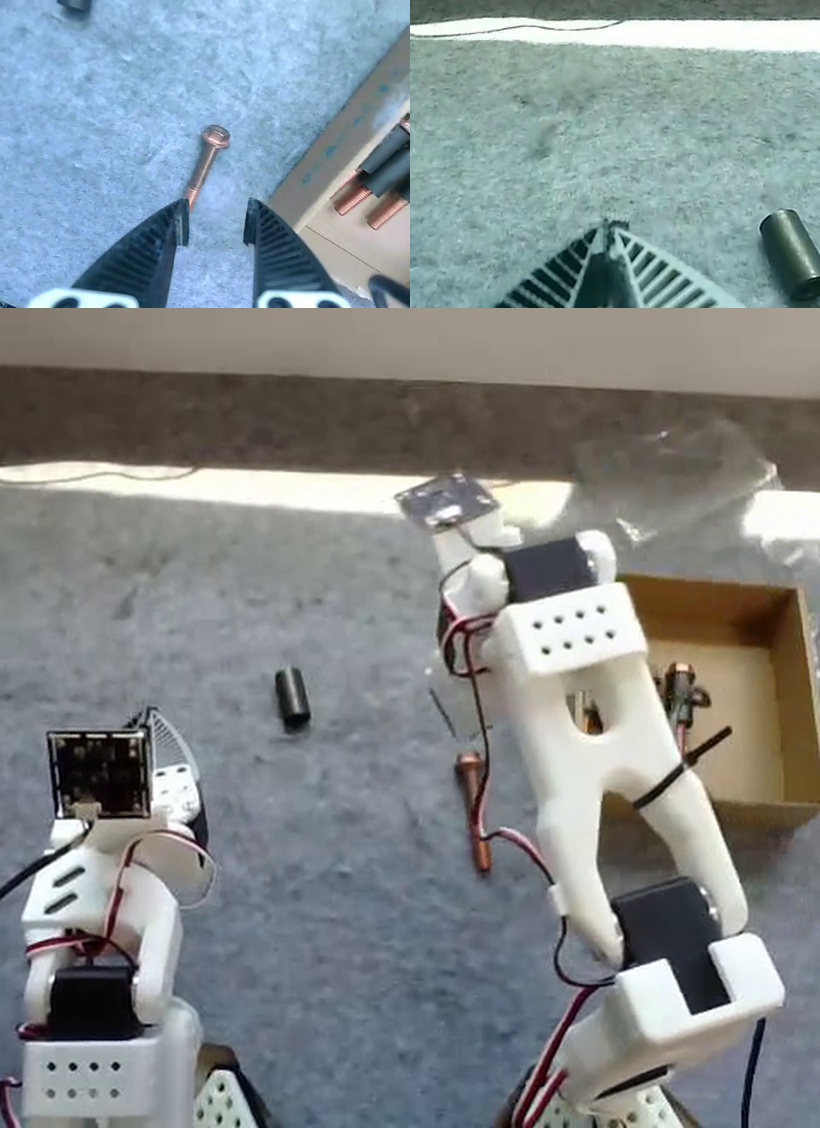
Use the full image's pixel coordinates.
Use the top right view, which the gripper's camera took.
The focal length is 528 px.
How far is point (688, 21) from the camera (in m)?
0.366
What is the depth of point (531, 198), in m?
0.260
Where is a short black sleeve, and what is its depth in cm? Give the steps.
Position in the image: (796, 254)
Edges: (769, 214), (815, 297)
Apparent span = √((815 - 769)² + (297 - 214)²) = 95 px
Actual span ≈ 3.8 cm
Distance = focal length × actual span / apparent span = 528 × 3.8 / 95 = 21.1 cm
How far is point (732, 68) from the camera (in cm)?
32.7
